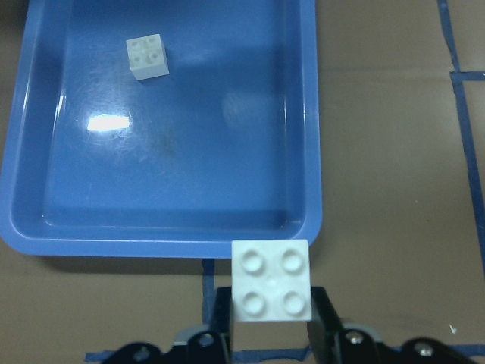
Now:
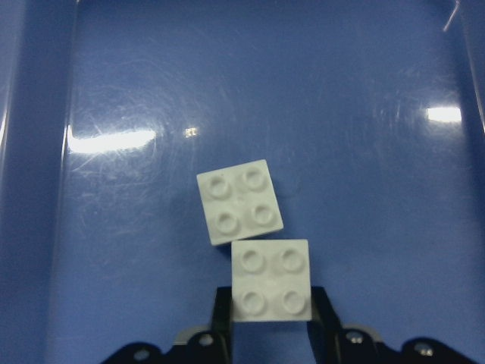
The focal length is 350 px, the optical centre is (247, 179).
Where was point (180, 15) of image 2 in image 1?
out of view
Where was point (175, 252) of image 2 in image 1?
[118, 82]
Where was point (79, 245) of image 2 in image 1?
[73, 77]
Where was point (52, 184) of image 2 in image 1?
[62, 50]
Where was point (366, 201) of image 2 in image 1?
[215, 62]
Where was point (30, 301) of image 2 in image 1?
[49, 96]
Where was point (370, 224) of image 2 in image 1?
[215, 73]
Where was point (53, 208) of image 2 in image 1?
[62, 60]
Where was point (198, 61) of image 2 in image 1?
out of view
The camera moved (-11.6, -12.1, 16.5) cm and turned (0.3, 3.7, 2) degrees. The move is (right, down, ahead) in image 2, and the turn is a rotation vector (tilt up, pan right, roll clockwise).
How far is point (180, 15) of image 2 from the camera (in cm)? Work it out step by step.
Same point in image 1: out of view, so can't triangulate
Depth by eye ≈ 19.3 cm
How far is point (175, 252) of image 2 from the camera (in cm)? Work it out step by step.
Same point in image 1: (118, 82)
Lens distortion: small
With the camera's turn undone = (118, 82) rotated by (-0.3, -3.7, -2) degrees = (88, 86)
Shift in y = 86 − 252 = -166 px
Pixels from centre = 86 − 179 = -93 px
Depth = (focal length × move down − pixels from centre × move ahead) / shift = (350 × (-12.1) − (-93) × 16.5) / (-166) = (-4235 − (-1534.5)) / (-166) = -2700.5 / (-166) = 16.3 cm
